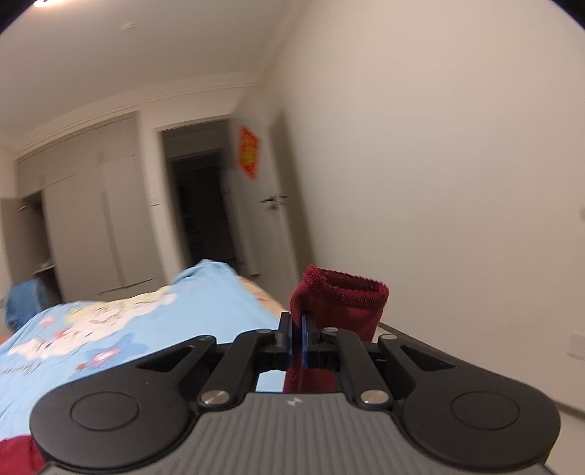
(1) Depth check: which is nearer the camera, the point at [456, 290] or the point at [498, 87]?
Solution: point at [498, 87]
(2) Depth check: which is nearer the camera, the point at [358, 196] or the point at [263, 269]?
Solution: point at [358, 196]
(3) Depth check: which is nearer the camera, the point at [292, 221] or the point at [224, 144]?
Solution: point at [292, 221]
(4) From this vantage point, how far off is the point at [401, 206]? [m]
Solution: 1.44
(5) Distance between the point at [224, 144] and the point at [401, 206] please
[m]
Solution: 3.46
